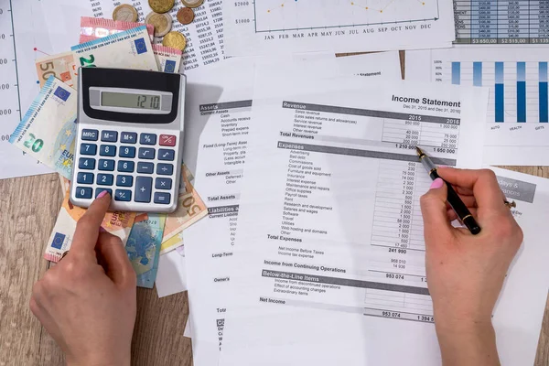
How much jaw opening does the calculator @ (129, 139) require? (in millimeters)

The real width of the calculator @ (129, 139) is roughly 107 mm.

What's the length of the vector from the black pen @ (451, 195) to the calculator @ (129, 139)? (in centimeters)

The estimated distance from the calculator @ (129, 139) to the black pen @ (451, 195) is 32.5 cm.

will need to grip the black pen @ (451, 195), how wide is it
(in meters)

The black pen @ (451, 195) has a width of 0.009 m.

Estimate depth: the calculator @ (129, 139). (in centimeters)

The calculator @ (129, 139) sits 80.1 cm from the camera.

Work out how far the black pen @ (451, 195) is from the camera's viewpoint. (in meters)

The black pen @ (451, 195) is at a depth of 0.770 m.

